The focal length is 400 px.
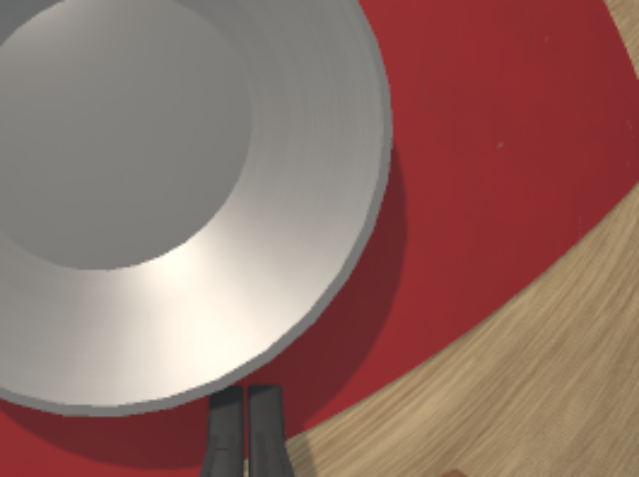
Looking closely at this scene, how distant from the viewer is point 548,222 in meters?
0.164

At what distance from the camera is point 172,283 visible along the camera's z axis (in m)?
0.102

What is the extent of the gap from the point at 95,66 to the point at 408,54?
108 millimetres

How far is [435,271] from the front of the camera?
0.140 meters

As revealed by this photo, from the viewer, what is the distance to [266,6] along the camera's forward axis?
108 millimetres

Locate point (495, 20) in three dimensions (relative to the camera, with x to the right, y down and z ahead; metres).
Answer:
(0.085, -0.098, 0.157)

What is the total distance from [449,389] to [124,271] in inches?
4.91

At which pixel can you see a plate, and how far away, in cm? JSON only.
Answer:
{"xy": [119, 145], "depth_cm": 10.1}

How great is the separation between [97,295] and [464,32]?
16.7 centimetres

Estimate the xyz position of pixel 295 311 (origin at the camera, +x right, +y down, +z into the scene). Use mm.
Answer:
(-6, 18, 98)

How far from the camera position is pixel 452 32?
0.482 feet

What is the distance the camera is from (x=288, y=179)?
11.1cm

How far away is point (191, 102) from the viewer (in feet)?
0.354

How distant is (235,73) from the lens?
112 millimetres
